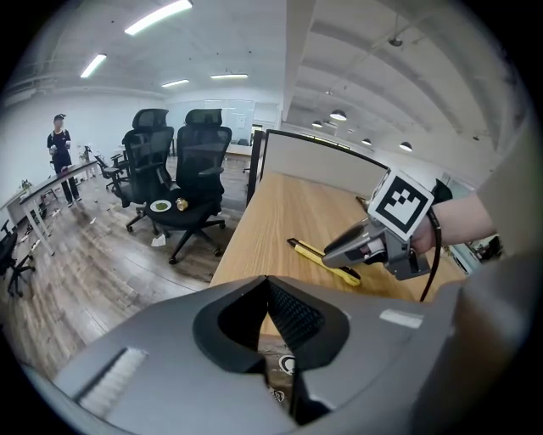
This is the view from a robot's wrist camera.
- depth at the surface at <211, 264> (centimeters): 102.5
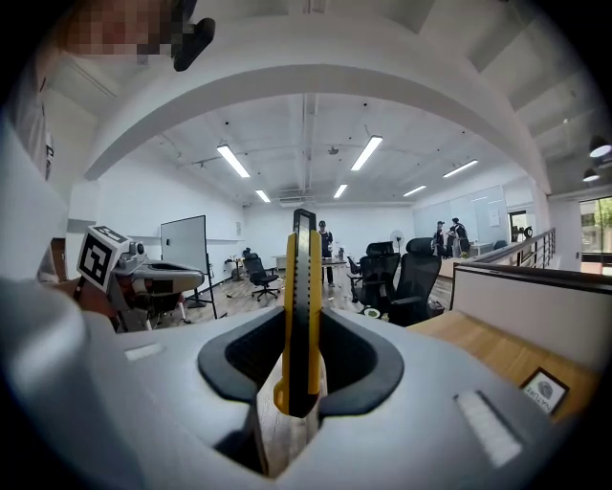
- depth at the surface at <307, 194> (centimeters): 599.1
